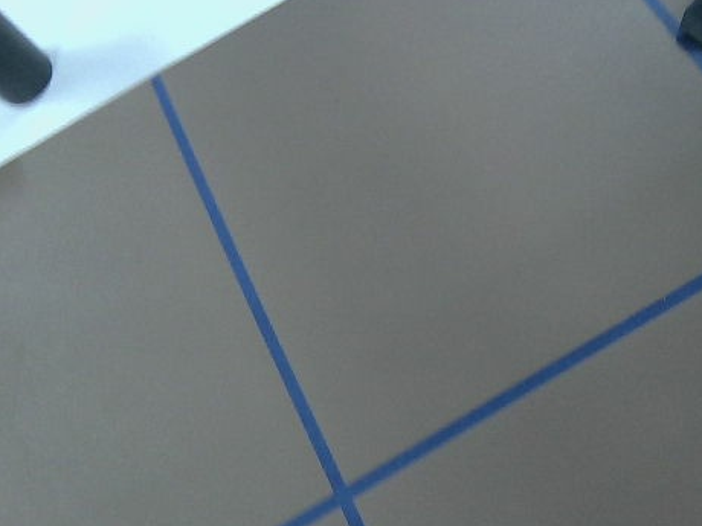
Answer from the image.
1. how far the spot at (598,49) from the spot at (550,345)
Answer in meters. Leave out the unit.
0.25
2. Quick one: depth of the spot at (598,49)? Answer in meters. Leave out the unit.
0.57
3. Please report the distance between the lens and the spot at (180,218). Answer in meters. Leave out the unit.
0.61
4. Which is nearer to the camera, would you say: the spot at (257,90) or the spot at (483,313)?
spot at (483,313)
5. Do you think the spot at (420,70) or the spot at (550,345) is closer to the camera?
spot at (550,345)
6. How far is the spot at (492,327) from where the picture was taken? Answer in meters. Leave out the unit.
0.52
